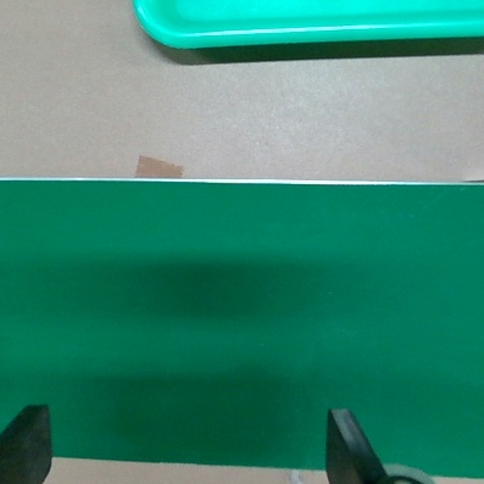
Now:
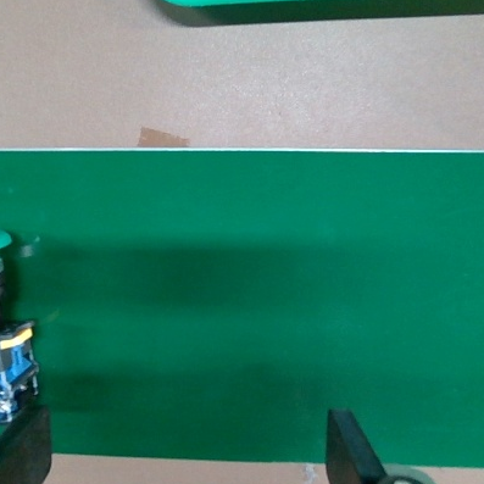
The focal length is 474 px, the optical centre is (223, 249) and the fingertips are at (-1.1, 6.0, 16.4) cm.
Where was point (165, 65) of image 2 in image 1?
[161, 99]
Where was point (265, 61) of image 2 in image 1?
[253, 96]
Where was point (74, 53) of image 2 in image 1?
[78, 87]
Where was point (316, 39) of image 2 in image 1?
[300, 77]
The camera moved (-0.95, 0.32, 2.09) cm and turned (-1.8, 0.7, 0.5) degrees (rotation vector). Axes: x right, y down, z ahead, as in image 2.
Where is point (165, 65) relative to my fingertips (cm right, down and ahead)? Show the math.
In image 1: (161, 99)
Lens distortion: small
Corrected for the turn = (161, 99) rotated by (1.8, -0.7, -0.5) degrees = (153, 83)
Disparity in y = 83 - 65 = 18 px
Pixels from centre = 83 - 249 = -166 px
Depth = (focal length * move down - pixels from centre * move ahead) / disparity = (474 * 0.32 - (-166) * 2.09) / 18 = (151.68 - (-346.94)) / 18 = 498.62 / 18 = 27.7 cm
Right of the camera ≈ -3.5 cm
Down from the camera ≈ -10.9 cm
Offset = (right, down, depth) - fingertips = (-3.5, -10.9, 27.7) - (-1.1, 6.0, 16.4) = (-2.4, -16.9, 11.3) cm
Is that point where the fingertips would close? no
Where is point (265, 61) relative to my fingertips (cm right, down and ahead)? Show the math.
In image 1: (253, 96)
Lens distortion: small
Corrected for the turn = (253, 96) rotated by (1.8, -0.7, -0.5) degrees = (246, 79)
Disparity in x = 246 - 265 = -19 px
Pixels from centre = 246 - 223 = 23 px
Depth = (focal length * move right - pixels from centre * move ahead) / disparity = (474 * (-0.95) - 23 * 2.09) / (-19) = (-450.3 - 48.07) / (-19) = -498.37 / (-19) = 26.2 cm
Right of the camera = (x - centre x) * depth / focal length = (265 - 223) * 26.2 / 474 = 2.3 cm
Down from the camera = (y - centre y) * depth / focal length = (61 - 249) * 26.2 / 474 = -10.4 cm
Offset = (right, down, depth) - fingertips = (2.3, -10.4, 26.2) - (-1.1, 6.0, 16.4) = (3.4, -16.4, 9.8) cm
Is that point where the fingertips would close? no
